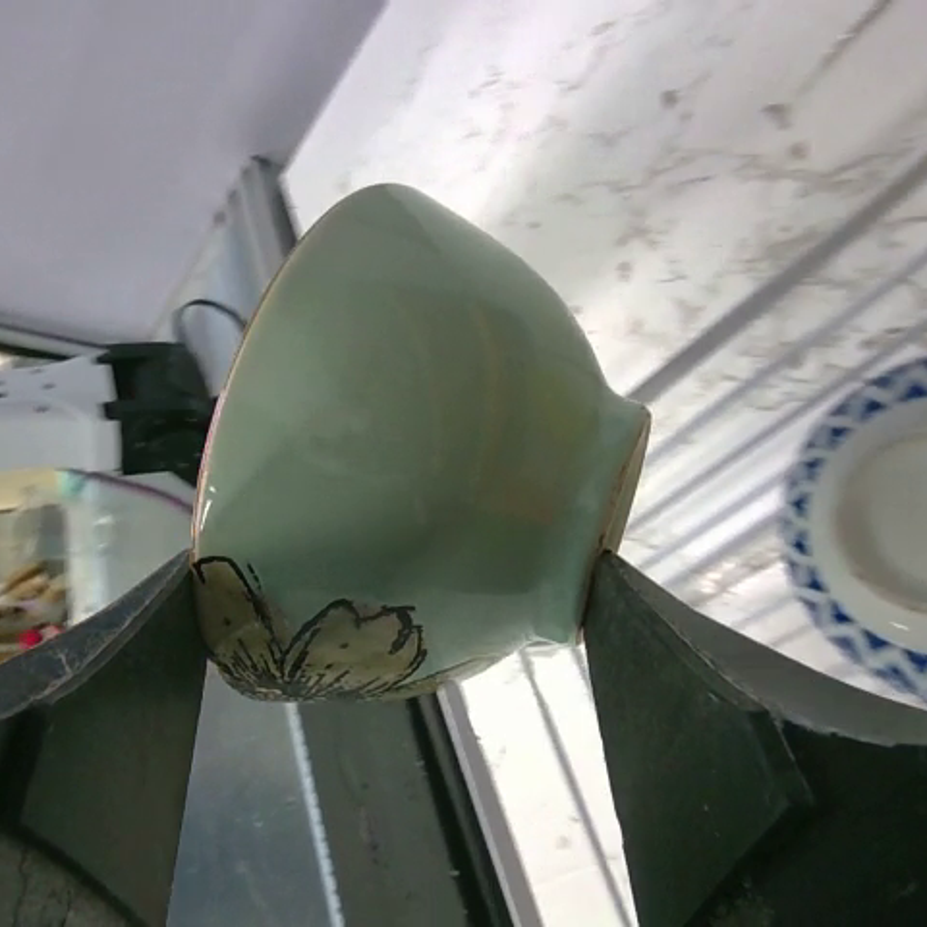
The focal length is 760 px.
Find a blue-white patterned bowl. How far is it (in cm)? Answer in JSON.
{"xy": [908, 483], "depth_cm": 19.8}
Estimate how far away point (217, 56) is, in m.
0.641
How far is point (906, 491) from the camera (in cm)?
19.8
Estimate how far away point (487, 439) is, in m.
0.131
